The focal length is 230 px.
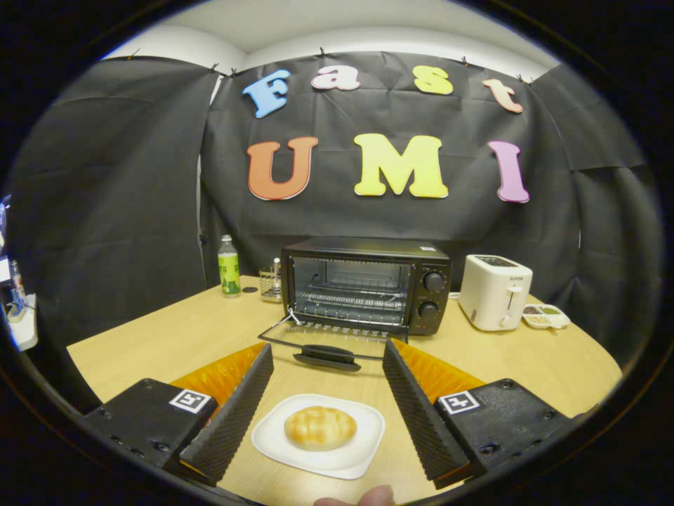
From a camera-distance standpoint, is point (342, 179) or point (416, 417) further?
point (342, 179)

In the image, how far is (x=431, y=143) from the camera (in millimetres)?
756

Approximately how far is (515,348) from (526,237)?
2.045ft

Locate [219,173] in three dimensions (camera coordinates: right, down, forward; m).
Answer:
(-0.500, -0.396, 0.841)

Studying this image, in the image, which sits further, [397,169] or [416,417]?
[397,169]

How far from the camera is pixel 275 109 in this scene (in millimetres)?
830

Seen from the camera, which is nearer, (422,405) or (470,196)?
(422,405)

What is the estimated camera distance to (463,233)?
744 millimetres

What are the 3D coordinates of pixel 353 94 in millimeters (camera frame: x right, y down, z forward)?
(78, -811, 784)

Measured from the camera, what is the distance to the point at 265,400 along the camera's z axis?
24.2 cm

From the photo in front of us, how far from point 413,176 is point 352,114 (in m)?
0.401

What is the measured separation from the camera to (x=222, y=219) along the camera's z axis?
2.911ft

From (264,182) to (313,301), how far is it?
0.593 meters

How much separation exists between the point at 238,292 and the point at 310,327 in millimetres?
287

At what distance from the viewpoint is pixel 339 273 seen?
66.9 centimetres

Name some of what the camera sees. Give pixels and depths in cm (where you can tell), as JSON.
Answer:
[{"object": "wooden table", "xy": [172, 341], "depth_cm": 34.8}, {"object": "green-labelled bottle", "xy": [227, 268], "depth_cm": 59.6}, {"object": "small divided snack dish", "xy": [545, 317]}, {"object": "white square plate", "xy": [361, 450]}, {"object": "white pop-up toaster", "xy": [494, 292], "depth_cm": 39.9}, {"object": "small wire holder", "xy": [270, 280]}]

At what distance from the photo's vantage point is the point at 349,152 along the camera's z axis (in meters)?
0.799

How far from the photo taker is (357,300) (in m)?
0.549
